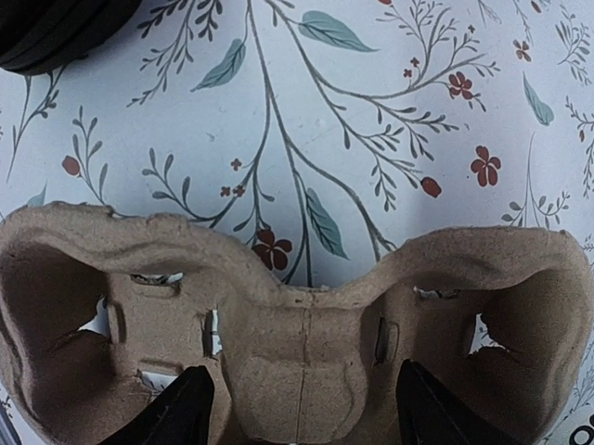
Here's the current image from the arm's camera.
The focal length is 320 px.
From the lens, the spot at pixel 315,360 is about 0.075 m away.
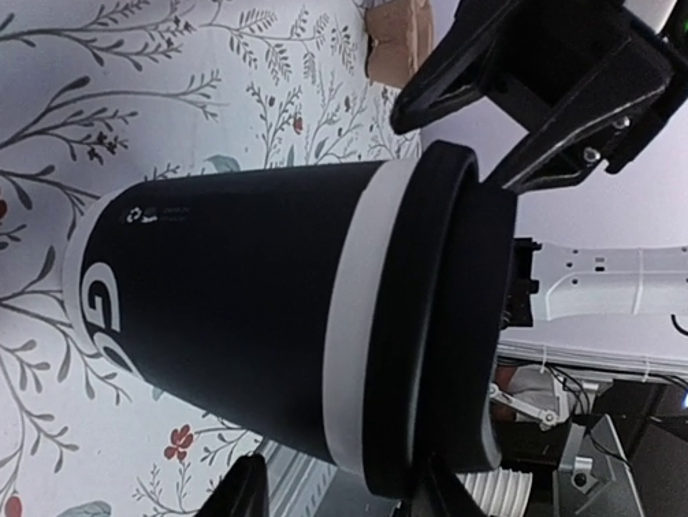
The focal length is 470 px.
From the lens, the spot at pixel 301,402 is about 0.085 m away.
